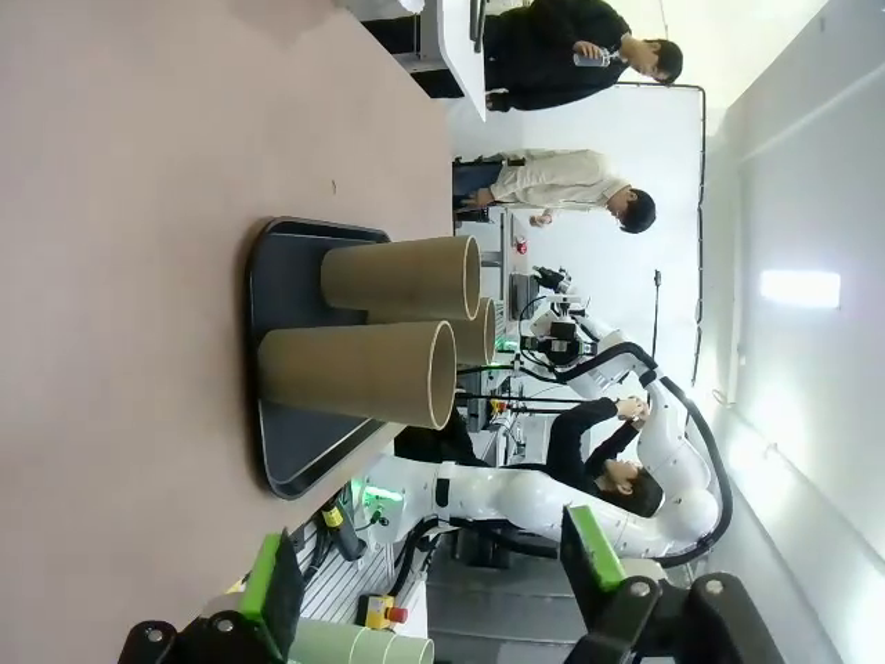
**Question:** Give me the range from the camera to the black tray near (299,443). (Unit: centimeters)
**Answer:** approximately 47.8 centimeters

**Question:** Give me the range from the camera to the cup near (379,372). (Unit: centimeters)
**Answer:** approximately 36.8 centimeters

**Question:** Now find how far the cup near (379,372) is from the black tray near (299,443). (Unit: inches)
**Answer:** approximately 6.4 inches

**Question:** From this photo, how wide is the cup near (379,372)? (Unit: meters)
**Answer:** approximately 0.070 meters

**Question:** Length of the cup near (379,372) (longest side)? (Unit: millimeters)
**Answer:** approximately 166 millimeters

